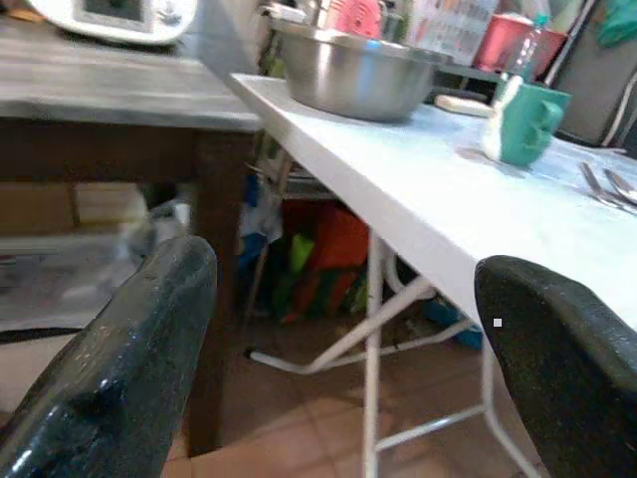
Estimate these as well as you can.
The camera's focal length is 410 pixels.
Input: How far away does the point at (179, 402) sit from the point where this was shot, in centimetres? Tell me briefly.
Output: The camera is separated from the point at (179, 402) by 7.8 centimetres.
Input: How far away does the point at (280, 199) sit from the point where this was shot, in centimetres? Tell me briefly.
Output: The camera is separated from the point at (280, 199) by 91.0 centimetres.
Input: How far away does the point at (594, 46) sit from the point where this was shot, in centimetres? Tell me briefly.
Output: The camera is separated from the point at (594, 46) by 87.6 centimetres.
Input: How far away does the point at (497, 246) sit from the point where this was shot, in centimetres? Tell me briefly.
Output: The camera is separated from the point at (497, 246) by 28.6 centimetres.
